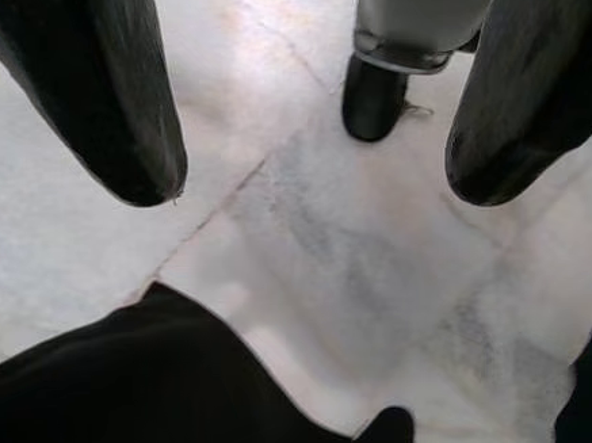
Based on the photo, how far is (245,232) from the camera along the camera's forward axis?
0.613 meters

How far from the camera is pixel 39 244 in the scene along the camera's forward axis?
63.1 centimetres

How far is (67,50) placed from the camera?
2.45 inches

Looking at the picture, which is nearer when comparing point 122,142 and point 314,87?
point 122,142

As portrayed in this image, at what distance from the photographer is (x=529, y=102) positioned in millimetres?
72

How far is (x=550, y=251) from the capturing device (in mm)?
592

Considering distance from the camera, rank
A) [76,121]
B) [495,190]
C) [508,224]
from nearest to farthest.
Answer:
[76,121] → [495,190] → [508,224]

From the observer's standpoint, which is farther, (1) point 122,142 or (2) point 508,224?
(2) point 508,224

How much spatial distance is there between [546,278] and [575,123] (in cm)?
58.2

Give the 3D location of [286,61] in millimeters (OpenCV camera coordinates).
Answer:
(-10, -178, 608)

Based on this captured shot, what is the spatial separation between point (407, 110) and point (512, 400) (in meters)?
0.346

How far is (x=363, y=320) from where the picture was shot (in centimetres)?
60.7

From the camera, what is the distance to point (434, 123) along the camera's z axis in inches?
23.64

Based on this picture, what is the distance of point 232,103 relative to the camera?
2.005 feet

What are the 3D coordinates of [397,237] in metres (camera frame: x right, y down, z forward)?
(0.113, 0.018, 0.603)

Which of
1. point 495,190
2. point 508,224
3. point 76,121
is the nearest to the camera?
point 76,121

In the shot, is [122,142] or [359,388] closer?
[122,142]

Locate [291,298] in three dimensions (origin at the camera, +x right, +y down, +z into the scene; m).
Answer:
(-0.004, 0.087, 0.612)

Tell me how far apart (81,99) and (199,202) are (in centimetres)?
55.5

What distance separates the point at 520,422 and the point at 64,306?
0.538 m

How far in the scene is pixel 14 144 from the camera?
63.2 centimetres

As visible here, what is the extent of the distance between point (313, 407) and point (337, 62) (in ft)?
1.274

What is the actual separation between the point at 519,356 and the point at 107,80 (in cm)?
62.0
